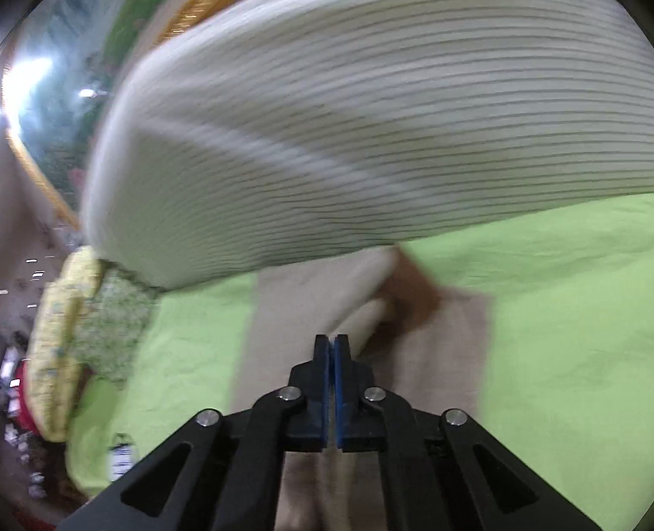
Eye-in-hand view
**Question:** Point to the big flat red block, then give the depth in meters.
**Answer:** I don't see the big flat red block anywhere in the frame.

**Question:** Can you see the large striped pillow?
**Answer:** yes

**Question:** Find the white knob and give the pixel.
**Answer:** I'd need a view that shows the white knob, and this one doesn't.

